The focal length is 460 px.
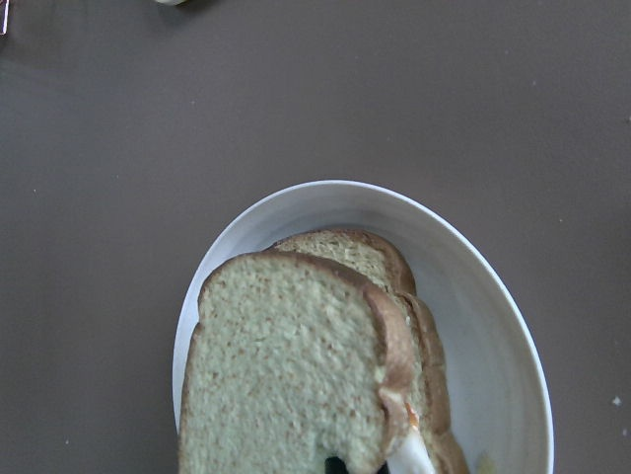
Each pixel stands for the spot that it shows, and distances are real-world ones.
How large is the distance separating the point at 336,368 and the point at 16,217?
0.459 meters

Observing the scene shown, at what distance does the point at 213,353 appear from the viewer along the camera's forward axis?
0.157 metres

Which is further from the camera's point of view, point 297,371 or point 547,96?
point 547,96

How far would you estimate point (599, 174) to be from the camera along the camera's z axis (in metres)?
0.178

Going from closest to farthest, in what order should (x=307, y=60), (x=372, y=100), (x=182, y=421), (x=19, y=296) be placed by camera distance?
(x=182, y=421)
(x=372, y=100)
(x=307, y=60)
(x=19, y=296)

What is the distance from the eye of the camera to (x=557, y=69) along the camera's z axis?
189 millimetres

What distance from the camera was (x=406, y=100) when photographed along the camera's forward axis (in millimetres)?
226

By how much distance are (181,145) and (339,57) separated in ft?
0.437

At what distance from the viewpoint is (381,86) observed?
235 mm

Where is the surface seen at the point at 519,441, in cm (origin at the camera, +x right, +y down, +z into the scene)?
(7.9, 8.0, 17.7)

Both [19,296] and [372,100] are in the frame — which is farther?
[19,296]

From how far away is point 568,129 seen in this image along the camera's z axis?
0.606ft

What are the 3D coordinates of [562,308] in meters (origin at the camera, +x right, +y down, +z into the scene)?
(0.098, 0.029, 0.182)

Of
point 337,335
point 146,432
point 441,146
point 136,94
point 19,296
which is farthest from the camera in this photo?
point 19,296

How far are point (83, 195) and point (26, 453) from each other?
248 millimetres

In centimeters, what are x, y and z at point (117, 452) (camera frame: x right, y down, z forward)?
(-14.9, 16.2, 34.0)

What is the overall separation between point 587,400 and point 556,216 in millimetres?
72

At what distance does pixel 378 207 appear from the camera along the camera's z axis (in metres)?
0.210

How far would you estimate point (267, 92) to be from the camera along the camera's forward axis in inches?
11.01

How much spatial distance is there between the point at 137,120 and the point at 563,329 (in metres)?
0.319

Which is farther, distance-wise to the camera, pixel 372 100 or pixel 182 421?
pixel 372 100

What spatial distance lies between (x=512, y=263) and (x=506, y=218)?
19 millimetres

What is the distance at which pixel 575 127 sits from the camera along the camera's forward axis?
183 mm
